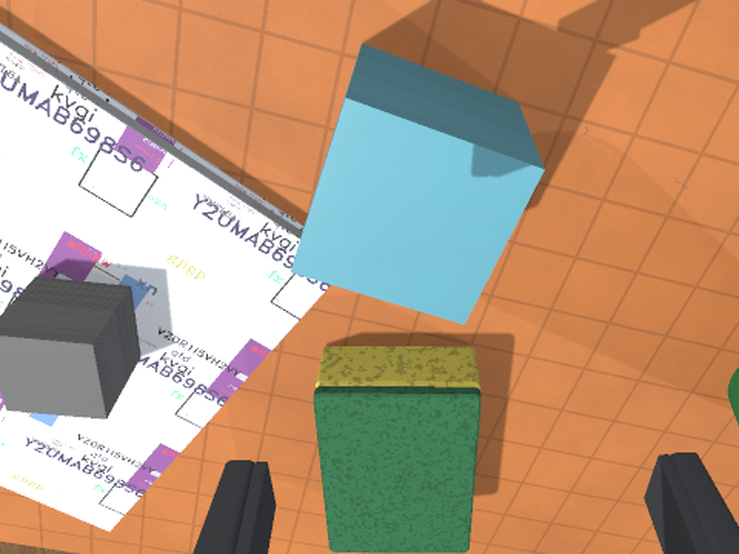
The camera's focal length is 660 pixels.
Estimate how far the block at 417,188 lies from the book at 96,217 in the physical scene. roughly 12.5 cm
Give the depth of the spot at 342,394 relative to the camera. It's about 24.9 cm away.
What's the z-distance of the sponge at 397,447 from the camera? Around 26.2 cm.
Does the block at 417,188 sit beyond the 27 cm mark from the camera? Return a boolean. False
how far away is the book at 96,217 from the camera in this shot Roughly 23.7 cm.
If you measured straight from the sponge at 397,447 to the spot at 342,394 with a ruler, what would you get? Straight line: 3.4 cm.
